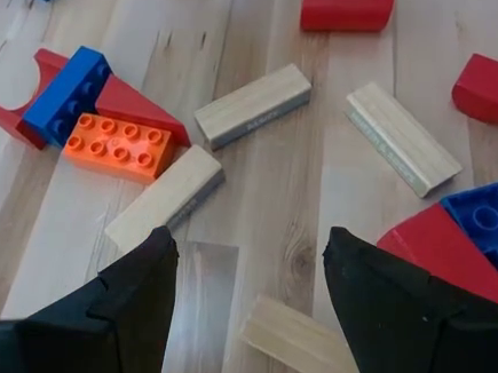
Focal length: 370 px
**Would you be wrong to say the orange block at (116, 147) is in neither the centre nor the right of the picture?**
no

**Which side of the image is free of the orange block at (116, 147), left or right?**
right

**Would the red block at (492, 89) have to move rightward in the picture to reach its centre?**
no

